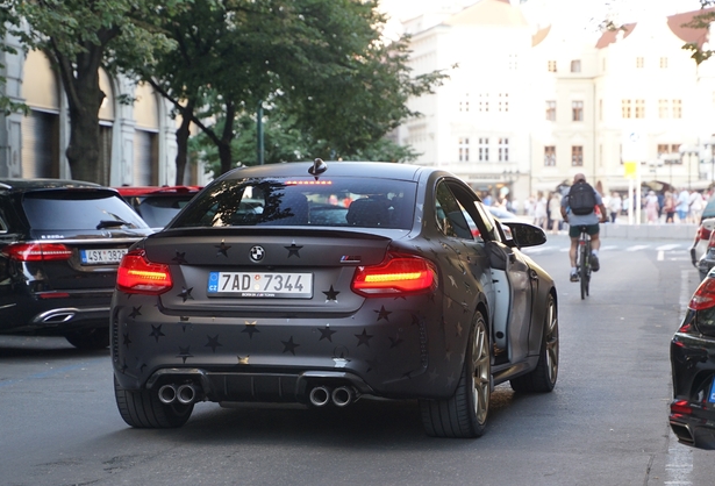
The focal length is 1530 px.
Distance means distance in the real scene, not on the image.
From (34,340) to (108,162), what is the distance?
70.8 ft

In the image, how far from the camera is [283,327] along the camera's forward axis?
7172 mm

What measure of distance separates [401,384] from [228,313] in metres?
0.89

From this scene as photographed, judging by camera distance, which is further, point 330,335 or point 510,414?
point 510,414

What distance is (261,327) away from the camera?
720 centimetres

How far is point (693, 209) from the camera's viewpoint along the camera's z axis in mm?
66777

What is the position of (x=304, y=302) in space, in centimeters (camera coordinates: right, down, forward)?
(-25, 28, 720)

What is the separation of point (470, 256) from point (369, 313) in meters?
1.12

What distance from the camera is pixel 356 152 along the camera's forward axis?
132ft

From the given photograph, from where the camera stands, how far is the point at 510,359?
869 centimetres

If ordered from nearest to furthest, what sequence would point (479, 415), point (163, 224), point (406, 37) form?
point (479, 415), point (163, 224), point (406, 37)

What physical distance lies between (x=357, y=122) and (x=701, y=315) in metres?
29.2

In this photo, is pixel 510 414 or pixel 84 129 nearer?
pixel 510 414

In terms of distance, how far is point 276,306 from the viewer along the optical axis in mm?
7226

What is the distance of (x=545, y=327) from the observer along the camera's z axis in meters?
9.75

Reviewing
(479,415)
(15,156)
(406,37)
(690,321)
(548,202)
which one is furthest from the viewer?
(548,202)

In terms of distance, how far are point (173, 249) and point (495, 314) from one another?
212 cm

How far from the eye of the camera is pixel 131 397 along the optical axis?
7967 mm

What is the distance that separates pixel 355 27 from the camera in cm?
3128

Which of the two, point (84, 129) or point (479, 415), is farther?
point (84, 129)

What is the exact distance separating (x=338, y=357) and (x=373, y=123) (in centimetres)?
2951

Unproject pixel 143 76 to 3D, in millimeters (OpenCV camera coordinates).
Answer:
(-4429, -3454, 31677)

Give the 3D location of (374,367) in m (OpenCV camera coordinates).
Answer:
(0.08, 0.58, 7.13)
